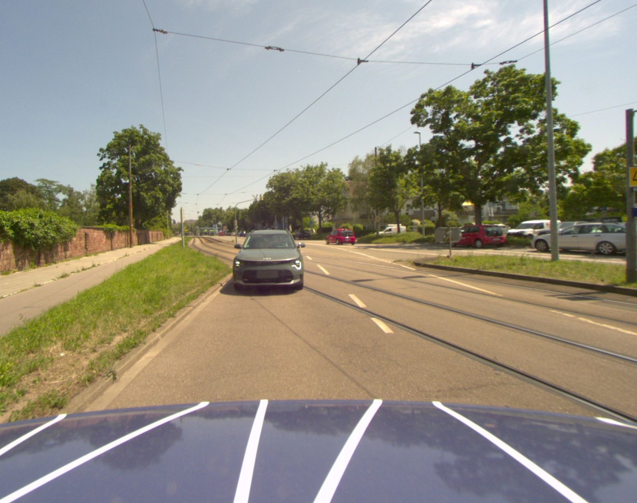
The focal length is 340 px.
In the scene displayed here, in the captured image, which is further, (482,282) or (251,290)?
(482,282)

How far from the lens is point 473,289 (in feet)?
30.8

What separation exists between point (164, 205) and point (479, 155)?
37.5m

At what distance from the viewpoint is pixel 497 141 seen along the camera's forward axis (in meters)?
24.3

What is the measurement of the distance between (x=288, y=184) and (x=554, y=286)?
55.9m

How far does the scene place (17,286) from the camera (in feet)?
31.1

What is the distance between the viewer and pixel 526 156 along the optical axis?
23.5m

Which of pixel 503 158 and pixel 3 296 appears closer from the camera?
pixel 3 296

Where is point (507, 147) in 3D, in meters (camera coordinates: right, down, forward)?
(11.47, -6.59, 22.84)

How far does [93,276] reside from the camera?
11945 mm

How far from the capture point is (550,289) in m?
9.04

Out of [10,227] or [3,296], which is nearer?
[3,296]

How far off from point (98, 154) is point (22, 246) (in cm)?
3555

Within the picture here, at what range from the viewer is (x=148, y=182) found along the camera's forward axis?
39.5 m

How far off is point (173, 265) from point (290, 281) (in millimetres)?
7555

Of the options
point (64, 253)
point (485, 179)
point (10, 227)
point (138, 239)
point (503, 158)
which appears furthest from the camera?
point (138, 239)

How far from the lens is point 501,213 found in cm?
6420

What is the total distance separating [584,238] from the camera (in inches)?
691

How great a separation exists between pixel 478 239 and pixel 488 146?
670 cm

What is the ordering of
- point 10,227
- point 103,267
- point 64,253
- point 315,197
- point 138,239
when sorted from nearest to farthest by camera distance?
point 10,227 → point 103,267 → point 64,253 → point 138,239 → point 315,197

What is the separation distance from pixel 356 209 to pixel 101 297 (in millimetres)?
48140

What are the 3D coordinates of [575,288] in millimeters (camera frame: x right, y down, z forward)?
(5612, 793, 8652)

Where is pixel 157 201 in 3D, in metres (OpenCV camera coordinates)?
(-21.49, -6.65, 41.37)
